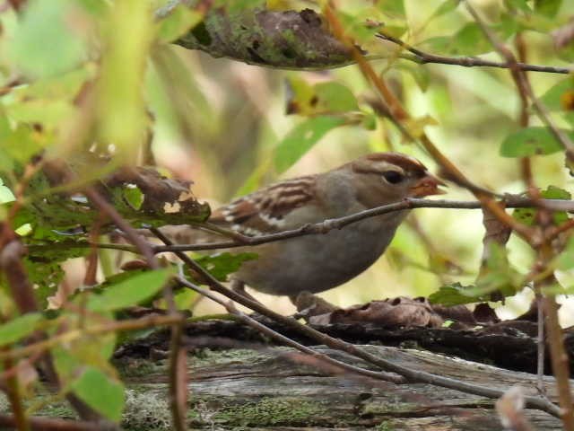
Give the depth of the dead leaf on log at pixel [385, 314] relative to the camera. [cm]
Roughly 64.5 centimeters from the viewpoint.
